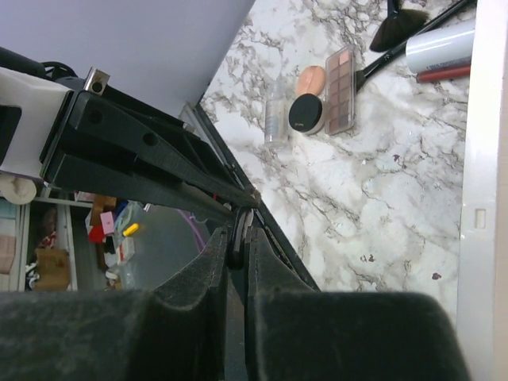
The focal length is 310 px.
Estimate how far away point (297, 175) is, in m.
0.528
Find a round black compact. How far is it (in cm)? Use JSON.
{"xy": [304, 111], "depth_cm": 50.0}
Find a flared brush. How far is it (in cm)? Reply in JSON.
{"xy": [397, 28], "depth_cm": 41.8}
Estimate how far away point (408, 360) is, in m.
0.029
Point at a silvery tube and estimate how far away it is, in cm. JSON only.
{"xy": [441, 48], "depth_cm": 34.3}
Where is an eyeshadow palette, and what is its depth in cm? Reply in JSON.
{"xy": [340, 89], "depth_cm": 47.2}
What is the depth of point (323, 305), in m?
0.033
